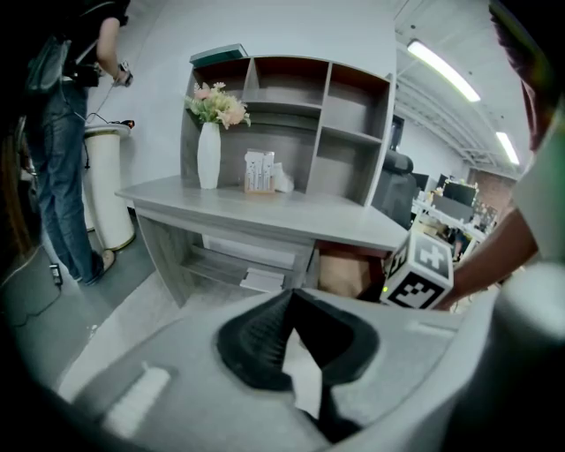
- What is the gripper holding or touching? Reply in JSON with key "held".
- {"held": "a thin white piece, like paper or tissue"}
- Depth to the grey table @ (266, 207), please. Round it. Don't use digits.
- thirty-one centimetres
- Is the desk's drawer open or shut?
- Open
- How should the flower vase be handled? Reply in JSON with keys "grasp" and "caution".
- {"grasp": "hold the vase body gently but firmly, below the flowers", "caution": "keep it upright and avoid crushing the flowers or tipping it over"}
